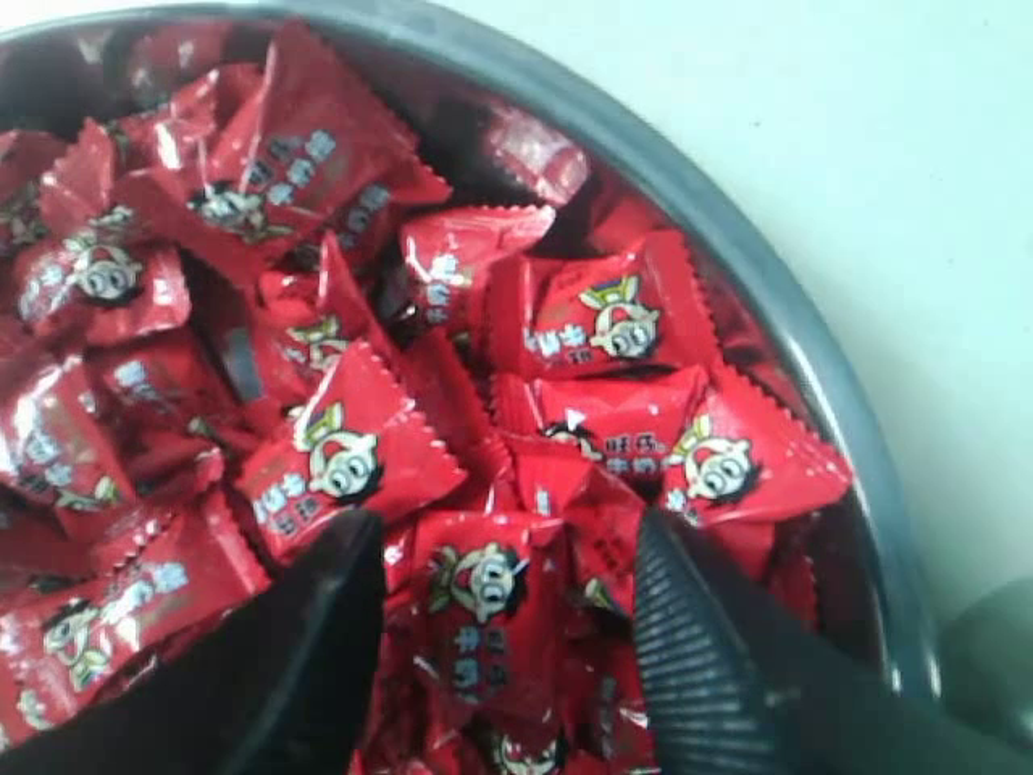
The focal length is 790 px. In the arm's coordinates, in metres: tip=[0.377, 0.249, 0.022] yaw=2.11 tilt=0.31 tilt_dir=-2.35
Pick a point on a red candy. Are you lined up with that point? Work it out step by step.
Red candy: pixel (568, 318)
Going straight down, the gripper lands at: (513, 554)
Offset right in the image: about 0.008 m
Offset up in the image: about 0.037 m
Image right, in the arm's axes = (cos(yaw), sin(yaw)) = (cos(2.11), sin(2.11)) = (-0.513, 0.858)
Image up, in the arm's axes = (-sin(yaw), cos(yaw)) = (-0.858, -0.513)
Move = offset right * image right + offset up * image up = 0.008 * (-0.513, 0.858) + 0.037 * (-0.858, -0.513) = (-0.036, -0.012) m
Target = tip + move = (0.377, 0.249) + (-0.036, -0.012) = (0.341, 0.237) m
Distance to move = sqrt((-0.036)^2 + (-0.012)^2) = 0.038 m
Lined up (within 0.02 m)? 0.038 >= 0.02, so no
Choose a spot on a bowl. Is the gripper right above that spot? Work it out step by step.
Bowl: pixel (58, 63)
Going straight down, the gripper lands at: (513, 554)
Offset right in the image: about -0.079 m
Offset up in the image: about 0.079 m
Image right, in the arm's axes = (cos(yaw), sin(yaw)) = (cos(2.11), sin(2.11)) = (-0.513, 0.858)
Image up, in the arm's axes = (-sin(yaw), cos(yaw)) = (-0.858, -0.513)
Move = offset right * image right + offset up * image up = -0.079 * (-0.513, 0.858) + 0.079 * (-0.858, -0.513) = (-0.027, -0.108) m
Target = tip + move = (0.377, 0.249) + (-0.027, -0.108) = (0.350, 0.141) m
Distance to move = sqrt((-0.027)^2 + (-0.108)^2) = 0.111 m
Lined up (within 0.02 m)? 0.111 >= 0.02, so no
